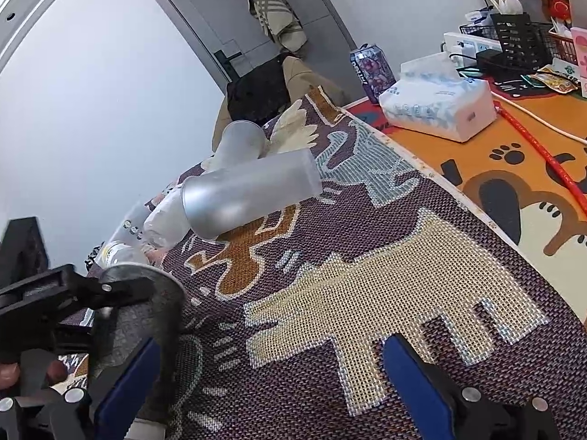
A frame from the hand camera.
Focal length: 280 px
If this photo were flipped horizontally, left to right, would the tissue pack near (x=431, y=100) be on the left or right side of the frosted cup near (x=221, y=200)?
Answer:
Left.
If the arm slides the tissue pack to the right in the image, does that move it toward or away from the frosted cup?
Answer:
Away from.
